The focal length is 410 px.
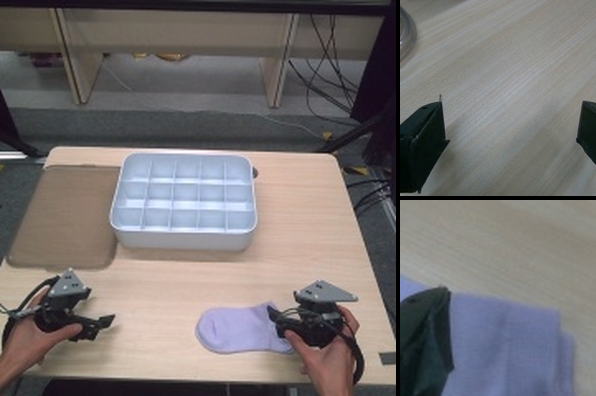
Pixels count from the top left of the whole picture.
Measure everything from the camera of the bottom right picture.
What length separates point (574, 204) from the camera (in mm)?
185

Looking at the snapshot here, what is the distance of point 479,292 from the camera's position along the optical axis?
16.7cm

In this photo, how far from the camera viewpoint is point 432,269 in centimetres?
17.5

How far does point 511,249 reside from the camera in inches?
6.92

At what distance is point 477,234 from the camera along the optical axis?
0.182 meters

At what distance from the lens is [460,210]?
0.190 m

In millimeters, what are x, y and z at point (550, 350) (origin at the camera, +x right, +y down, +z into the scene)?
(19, 19, 148)

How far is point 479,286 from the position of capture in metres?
0.168

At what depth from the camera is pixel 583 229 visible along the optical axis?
0.178 meters

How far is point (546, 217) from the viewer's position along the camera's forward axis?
0.599ft
